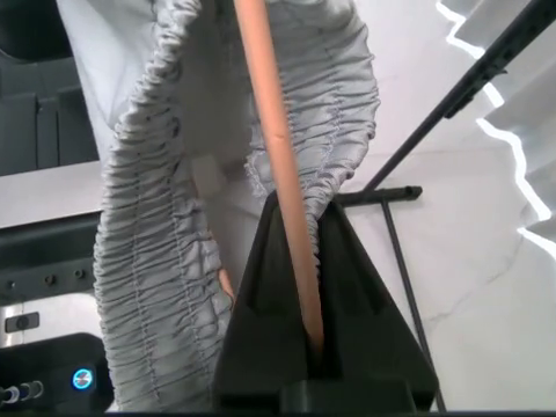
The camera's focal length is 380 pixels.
Which one is more distant from the lens: the point at x=514, y=333 or the point at x=400, y=19?
The point at x=400, y=19.
How far back from the lens is the point at x=473, y=250? Measure in metres.
About 1.161 m.
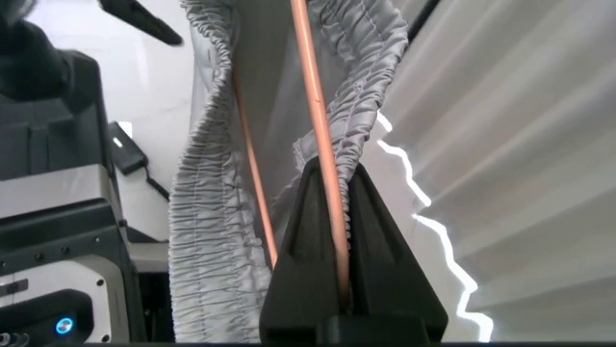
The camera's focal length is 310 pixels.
Which one is more distant from the lens: the point at x=391, y=118 or the point at x=81, y=125?
The point at x=391, y=118.
How far back from the lens is the point at x=426, y=70? Measure in metres.
About 1.358 m.
